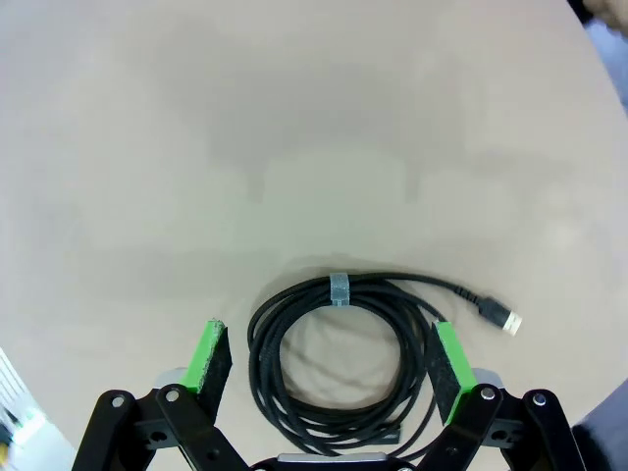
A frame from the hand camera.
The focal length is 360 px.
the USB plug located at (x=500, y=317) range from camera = 9in
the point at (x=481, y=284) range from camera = 9in
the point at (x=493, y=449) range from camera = 10in
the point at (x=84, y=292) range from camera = 9in
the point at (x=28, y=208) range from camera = 9in
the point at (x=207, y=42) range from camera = 8in
